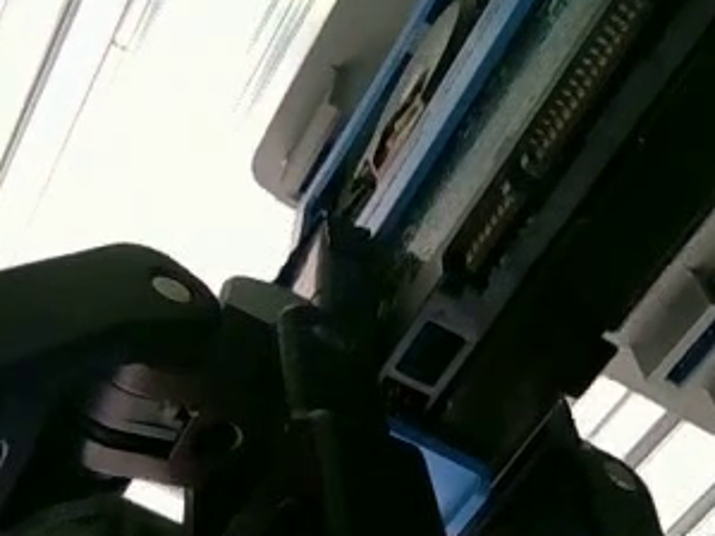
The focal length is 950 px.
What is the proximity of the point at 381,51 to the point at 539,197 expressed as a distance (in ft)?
0.637

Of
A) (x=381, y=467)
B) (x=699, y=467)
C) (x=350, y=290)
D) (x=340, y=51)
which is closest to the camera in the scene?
(x=381, y=467)

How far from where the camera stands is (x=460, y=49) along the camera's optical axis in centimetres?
17.9

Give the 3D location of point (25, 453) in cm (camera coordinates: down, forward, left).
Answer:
(1.9, 9.6, 3.4)

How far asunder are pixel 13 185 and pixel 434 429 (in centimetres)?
25.0

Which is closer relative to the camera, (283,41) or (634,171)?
(634,171)

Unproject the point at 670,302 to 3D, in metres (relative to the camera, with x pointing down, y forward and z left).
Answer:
(0.012, 0.330, -0.109)

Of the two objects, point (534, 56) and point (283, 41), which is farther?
point (283, 41)

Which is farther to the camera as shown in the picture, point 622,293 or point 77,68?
point 77,68

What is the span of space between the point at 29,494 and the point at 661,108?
80mm

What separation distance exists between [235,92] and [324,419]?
232 mm

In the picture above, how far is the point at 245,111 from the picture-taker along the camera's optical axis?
1.041 ft

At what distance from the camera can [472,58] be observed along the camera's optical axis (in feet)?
0.505

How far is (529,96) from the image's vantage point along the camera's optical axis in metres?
0.121

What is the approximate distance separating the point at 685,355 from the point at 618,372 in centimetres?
3.3

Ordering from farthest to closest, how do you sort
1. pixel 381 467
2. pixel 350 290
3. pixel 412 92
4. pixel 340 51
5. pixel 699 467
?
1. pixel 699 467
2. pixel 340 51
3. pixel 412 92
4. pixel 350 290
5. pixel 381 467

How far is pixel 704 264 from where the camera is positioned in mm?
326

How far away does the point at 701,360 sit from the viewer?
314 millimetres

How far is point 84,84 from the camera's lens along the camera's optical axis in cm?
31.6

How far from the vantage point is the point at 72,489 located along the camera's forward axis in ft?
0.337

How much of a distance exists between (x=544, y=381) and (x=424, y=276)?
0.021m

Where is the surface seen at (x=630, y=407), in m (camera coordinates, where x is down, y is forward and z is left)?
(0.054, 0.361, -0.105)

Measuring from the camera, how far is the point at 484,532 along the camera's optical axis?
13.0cm
